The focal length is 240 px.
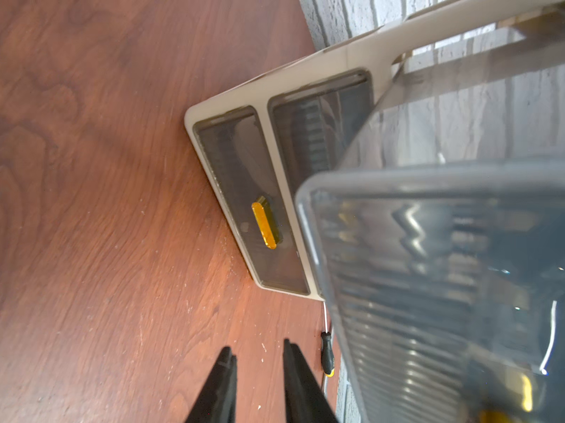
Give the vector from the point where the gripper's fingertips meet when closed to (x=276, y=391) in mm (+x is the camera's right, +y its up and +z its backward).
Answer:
(-2, -193, -248)

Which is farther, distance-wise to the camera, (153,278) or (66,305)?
(153,278)

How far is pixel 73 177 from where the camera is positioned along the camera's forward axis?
0.133 meters

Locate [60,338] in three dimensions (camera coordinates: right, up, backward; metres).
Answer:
(-0.130, -0.070, -0.126)

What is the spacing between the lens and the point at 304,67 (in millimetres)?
141

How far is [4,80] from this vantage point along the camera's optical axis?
0.109 meters

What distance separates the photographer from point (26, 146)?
115mm

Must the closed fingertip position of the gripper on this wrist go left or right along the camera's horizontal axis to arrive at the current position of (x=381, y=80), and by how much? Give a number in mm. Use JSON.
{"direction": "right", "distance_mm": 59}

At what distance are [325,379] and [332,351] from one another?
64 millimetres

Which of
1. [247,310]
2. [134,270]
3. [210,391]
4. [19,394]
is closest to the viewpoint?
[210,391]

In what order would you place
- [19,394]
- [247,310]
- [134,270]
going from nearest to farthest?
[19,394], [134,270], [247,310]

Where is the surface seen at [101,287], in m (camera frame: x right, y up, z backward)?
(-0.120, -0.047, -0.145)

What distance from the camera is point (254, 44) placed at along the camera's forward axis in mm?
299

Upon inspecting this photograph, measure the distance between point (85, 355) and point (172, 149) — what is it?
0.148 metres

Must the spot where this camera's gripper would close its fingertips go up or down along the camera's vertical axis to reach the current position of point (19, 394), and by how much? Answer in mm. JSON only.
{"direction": "down", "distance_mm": 37}

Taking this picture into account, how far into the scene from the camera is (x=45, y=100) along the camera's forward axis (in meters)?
0.123

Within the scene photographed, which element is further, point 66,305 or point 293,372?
point 66,305

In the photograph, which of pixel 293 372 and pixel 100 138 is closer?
pixel 293 372

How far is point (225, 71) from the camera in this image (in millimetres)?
253

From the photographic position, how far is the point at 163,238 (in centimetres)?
18.6

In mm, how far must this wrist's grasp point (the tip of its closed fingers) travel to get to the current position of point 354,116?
126

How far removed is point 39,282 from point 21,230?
0.028 m

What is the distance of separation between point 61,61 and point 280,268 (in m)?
0.224

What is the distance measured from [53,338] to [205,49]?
0.808 feet

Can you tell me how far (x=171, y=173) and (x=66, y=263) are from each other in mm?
94

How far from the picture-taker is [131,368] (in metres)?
0.162

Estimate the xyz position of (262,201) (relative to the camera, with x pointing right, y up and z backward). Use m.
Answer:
(-0.018, 0.008, -0.205)
